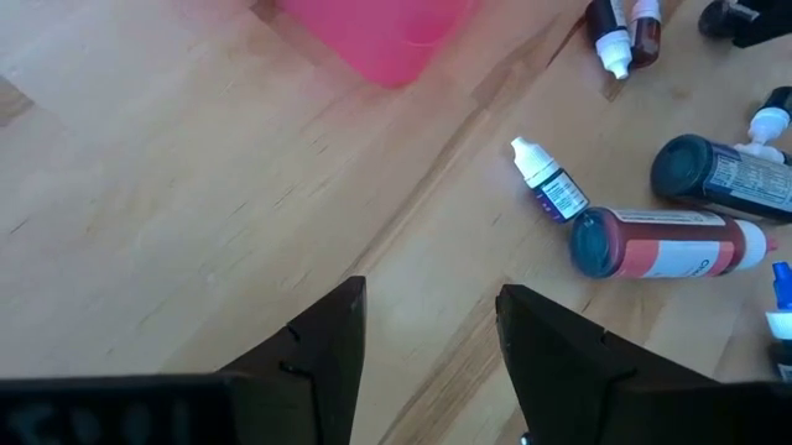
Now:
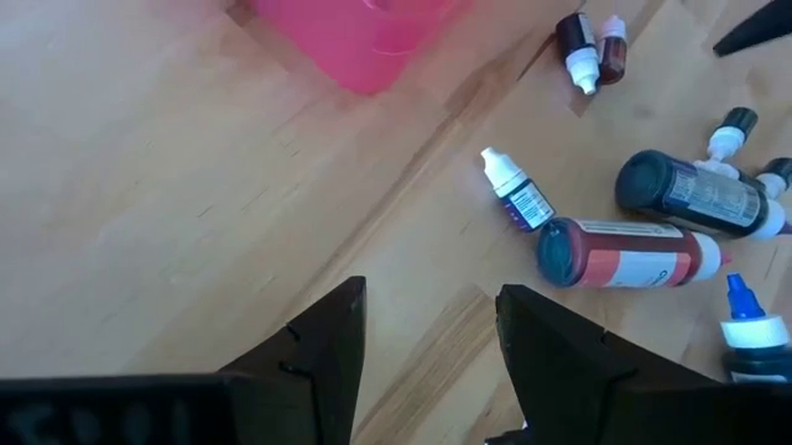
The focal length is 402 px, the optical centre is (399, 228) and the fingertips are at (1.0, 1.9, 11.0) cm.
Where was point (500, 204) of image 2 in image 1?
[532, 194]
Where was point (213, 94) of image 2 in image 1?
[241, 93]
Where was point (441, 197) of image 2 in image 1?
[470, 189]
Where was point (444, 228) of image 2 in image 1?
[475, 220]
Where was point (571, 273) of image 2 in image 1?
[607, 264]
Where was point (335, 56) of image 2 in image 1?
[362, 50]
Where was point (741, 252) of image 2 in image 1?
[787, 239]
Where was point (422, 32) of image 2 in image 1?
[450, 21]
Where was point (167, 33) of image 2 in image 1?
[194, 35]
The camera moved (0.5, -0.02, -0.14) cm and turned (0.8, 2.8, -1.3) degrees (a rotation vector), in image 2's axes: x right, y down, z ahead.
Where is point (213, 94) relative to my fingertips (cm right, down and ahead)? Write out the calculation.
In image 1: (241, 93)
Lens distortion: small
With the camera's turn undone = (241, 93) rotated by (-0.8, -2.8, 1.3) degrees = (222, 93)
Parallax in x = 222 - 213 = 9 px, too small to triangulate
Estimated depth ~ 17.9 cm
Right of the camera = (x - centre x) * depth / focal length = (213 - 399) * 17.9 / 402 = -8.3 cm
Down from the camera = (y - centre y) * depth / focal length = (94 - 228) * 17.9 / 402 = -6.0 cm
Offset = (right, down, depth) - fingertips = (-8.3, -6.0, 17.9) - (1.0, 1.9, 11.0) = (-9.3, -7.9, 6.9) cm
Between the fingers? no
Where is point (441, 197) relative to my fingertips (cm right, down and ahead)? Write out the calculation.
In image 1: (470, 189)
Lens distortion: small
With the camera's turn undone = (470, 189) rotated by (-0.8, -2.8, 1.3) degrees = (451, 196)
Parallax in x = 451 - 441 = 10 px
Pixels from centre = 451 - 399 = 52 px
Depth = (focal length * move right - pixels from centre * move ahead) / parallax = (402 * 0.5 - 52 * (-0.14)) / 10 = (201 - (-7.28)) / 10 = 208.28 / 10 = 20.8 cm
Right of the camera = (x - centre x) * depth / focal length = (441 - 399) * 20.8 / 402 = 2.2 cm
Down from the camera = (y - centre y) * depth / focal length = (197 - 228) * 20.8 / 402 = -1.6 cm
Offset = (right, down, depth) - fingertips = (2.2, -1.6, 20.8) - (1.0, 1.9, 11.0) = (1.2, -3.5, 9.8) cm
Between the fingers? no
